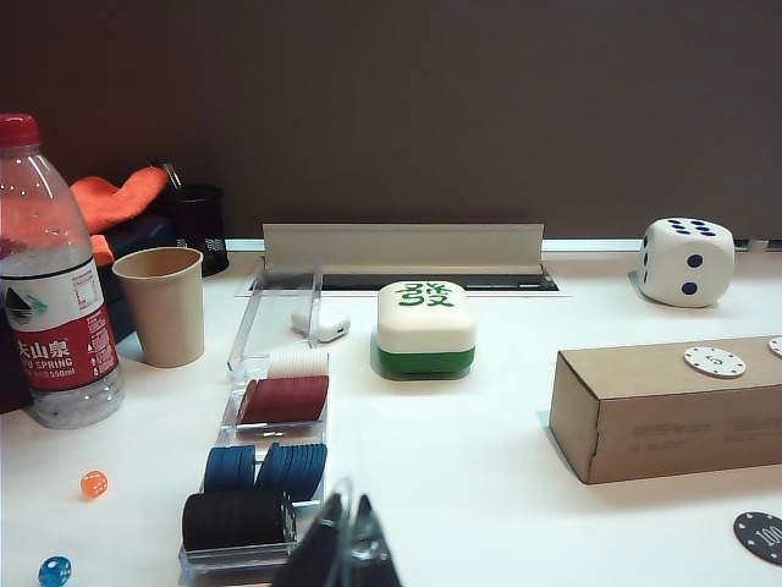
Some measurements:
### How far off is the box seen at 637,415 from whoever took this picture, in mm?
357 millimetres

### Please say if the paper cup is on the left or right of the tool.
left

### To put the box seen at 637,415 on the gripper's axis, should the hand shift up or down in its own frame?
down

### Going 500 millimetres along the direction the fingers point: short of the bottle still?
no

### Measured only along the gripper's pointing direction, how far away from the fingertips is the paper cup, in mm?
347 millimetres

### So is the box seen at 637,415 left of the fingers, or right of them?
right

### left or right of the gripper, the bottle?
left

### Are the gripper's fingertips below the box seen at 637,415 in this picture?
yes

